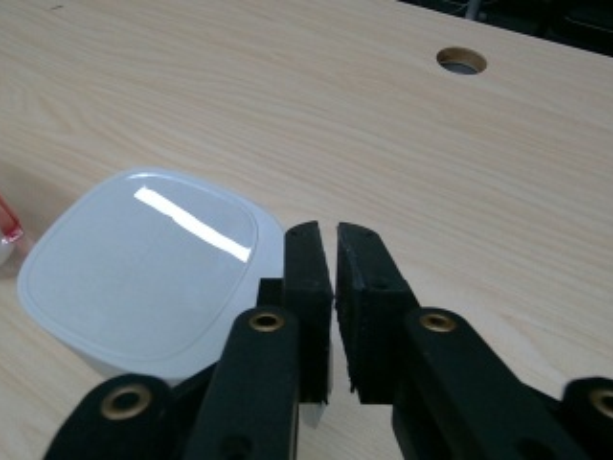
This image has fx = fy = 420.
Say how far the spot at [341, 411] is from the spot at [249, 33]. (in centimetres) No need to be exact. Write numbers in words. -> thirty-nine centimetres
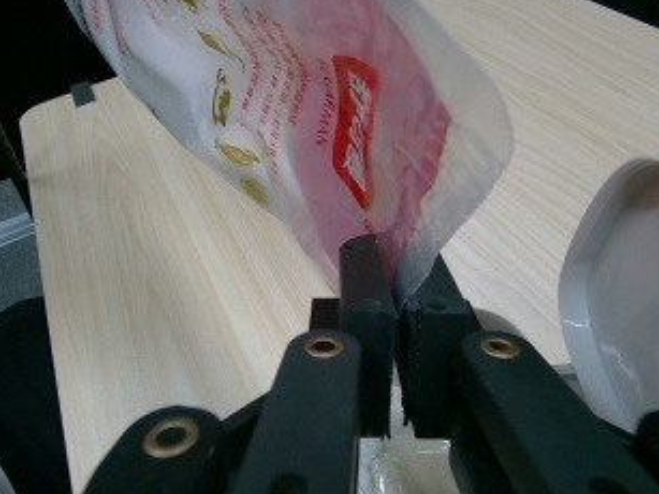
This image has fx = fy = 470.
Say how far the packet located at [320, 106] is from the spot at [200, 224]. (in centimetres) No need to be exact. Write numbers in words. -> twenty-five centimetres
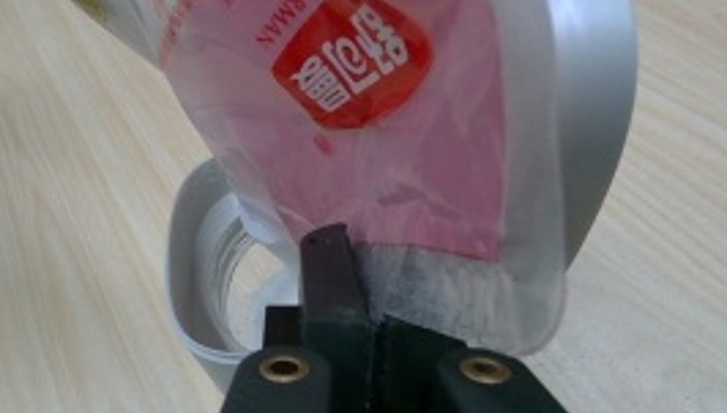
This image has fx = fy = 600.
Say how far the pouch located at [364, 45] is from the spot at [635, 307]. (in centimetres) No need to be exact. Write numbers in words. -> twenty centimetres
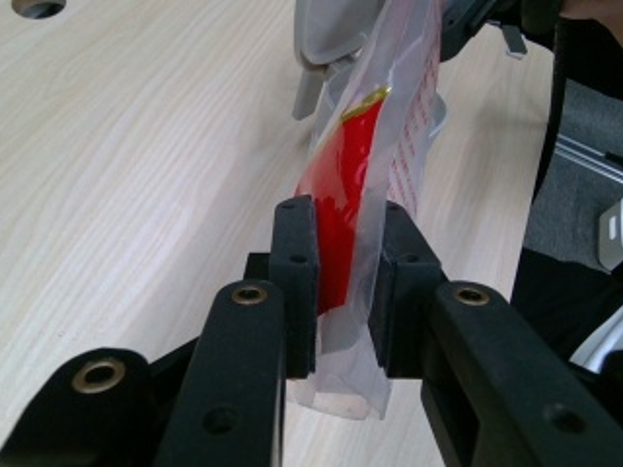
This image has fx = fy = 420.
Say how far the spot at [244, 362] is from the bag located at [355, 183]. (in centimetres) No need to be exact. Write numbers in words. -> five centimetres
